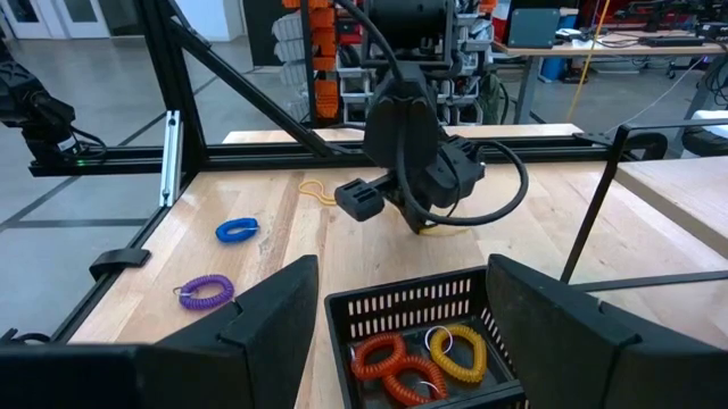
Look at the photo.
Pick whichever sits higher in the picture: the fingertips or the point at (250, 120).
the point at (250, 120)

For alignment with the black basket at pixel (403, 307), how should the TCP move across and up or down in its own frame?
right: 2 centimetres, then down: 14 centimetres

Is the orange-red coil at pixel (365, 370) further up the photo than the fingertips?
no

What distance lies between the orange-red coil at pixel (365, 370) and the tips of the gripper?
21 centimetres

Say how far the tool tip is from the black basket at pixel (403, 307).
23 centimetres

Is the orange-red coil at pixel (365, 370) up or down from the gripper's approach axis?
down

